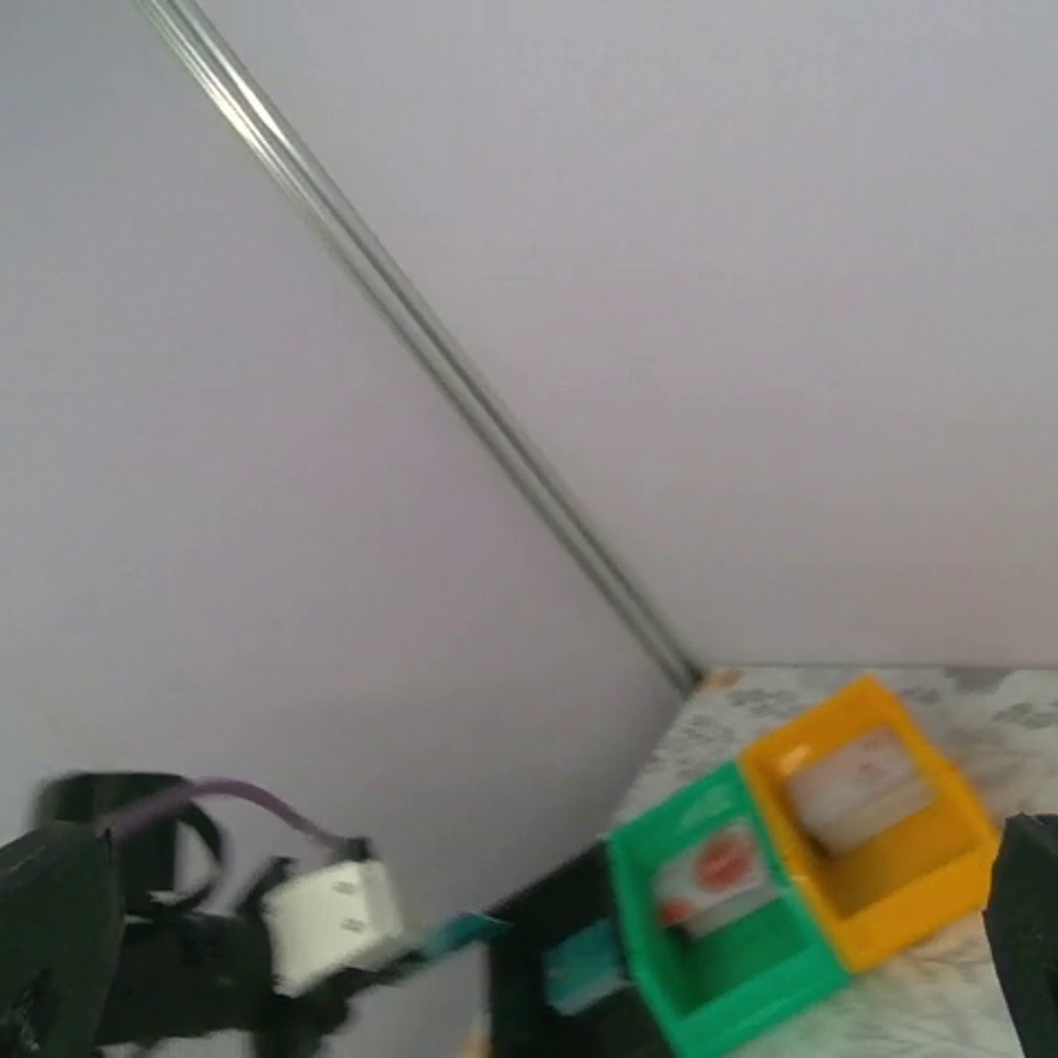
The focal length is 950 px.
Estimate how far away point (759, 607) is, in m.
0.872
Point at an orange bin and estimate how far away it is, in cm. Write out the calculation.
Position in the image: (884, 891)
Opposite edges: (807, 713), (937, 928)
Size in pixels = sqrt((937 - 807)**2 + (928 - 713)**2) = 251 px
True size ~ 17.8 cm
Depth = focal length * true size / size in pixels = 950 * 17.8 / 251 = 67.4 cm
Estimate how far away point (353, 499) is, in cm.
81.8
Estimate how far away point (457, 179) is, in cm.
71.6
